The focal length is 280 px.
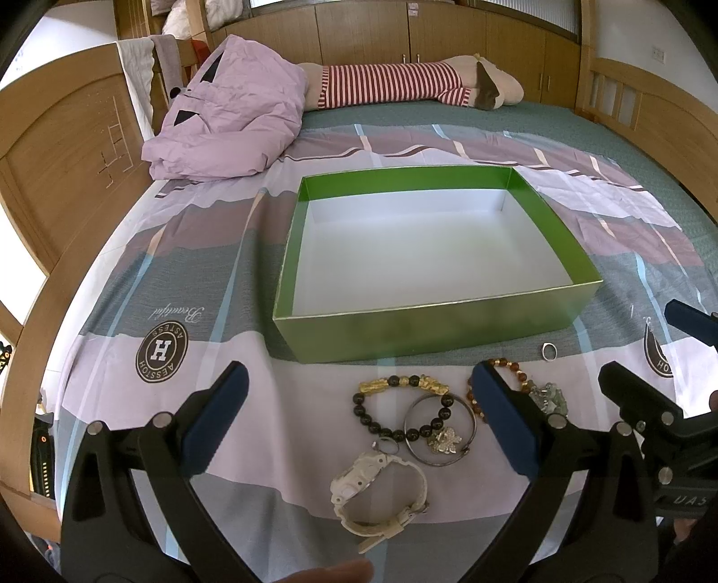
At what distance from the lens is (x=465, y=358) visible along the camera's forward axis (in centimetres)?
22.2

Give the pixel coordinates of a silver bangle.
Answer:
[437, 462]

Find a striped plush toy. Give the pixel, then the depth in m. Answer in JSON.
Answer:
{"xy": [404, 85], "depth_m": 0.794}

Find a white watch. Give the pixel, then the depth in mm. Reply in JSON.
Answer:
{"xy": [382, 498], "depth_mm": 154}

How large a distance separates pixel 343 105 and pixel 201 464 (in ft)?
3.367

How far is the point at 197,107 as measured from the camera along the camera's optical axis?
1.531 ft

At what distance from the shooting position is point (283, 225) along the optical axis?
367 millimetres

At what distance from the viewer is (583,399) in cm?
17.4

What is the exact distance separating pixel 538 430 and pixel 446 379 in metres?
0.157

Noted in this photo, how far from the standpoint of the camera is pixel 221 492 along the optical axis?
15.5 centimetres

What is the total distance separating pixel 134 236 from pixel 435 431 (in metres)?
0.609

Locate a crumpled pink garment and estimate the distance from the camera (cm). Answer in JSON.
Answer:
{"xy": [229, 125], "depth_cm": 49.3}

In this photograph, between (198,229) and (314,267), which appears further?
(198,229)

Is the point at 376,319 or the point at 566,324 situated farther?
the point at 566,324

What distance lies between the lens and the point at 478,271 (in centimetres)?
28.3

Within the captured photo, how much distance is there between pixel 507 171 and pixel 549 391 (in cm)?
27.3

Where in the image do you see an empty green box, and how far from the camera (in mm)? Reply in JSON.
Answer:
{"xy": [448, 321], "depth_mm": 191}

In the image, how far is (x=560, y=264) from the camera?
0.236m

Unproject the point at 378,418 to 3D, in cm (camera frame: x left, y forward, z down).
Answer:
(-1.6, 19.7, 10.4)

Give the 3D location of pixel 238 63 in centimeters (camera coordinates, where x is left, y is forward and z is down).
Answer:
(32.3, 50.8, -59.6)

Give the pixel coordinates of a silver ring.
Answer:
(548,350)

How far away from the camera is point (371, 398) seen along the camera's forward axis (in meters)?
0.209

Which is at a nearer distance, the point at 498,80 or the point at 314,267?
the point at 314,267
